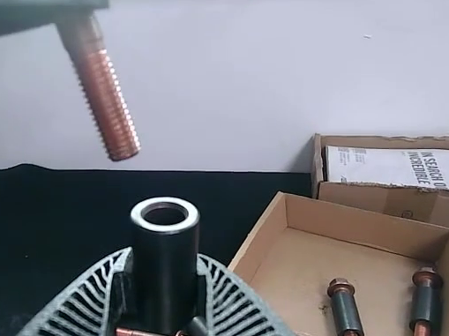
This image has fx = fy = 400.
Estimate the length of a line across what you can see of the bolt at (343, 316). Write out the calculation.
Real size ≈ 1.7 cm
Edge pixels: (334, 318), (358, 313)
Size in the image = √((358 - 334)² + (318 - 313)²) = 25 px
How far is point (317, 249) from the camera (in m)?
0.374
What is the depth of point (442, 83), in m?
0.413
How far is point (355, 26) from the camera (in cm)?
39.9
